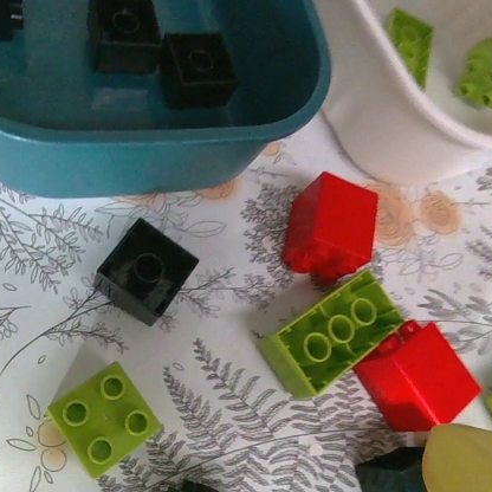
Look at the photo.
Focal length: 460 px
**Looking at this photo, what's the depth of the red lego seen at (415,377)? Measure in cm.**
20.0 cm

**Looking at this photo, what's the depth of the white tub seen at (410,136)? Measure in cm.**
22.4 cm

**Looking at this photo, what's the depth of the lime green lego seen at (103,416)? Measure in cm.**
17.1 cm

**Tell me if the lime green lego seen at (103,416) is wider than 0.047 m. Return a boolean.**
false

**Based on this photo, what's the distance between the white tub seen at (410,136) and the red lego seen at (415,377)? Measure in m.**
0.116 m

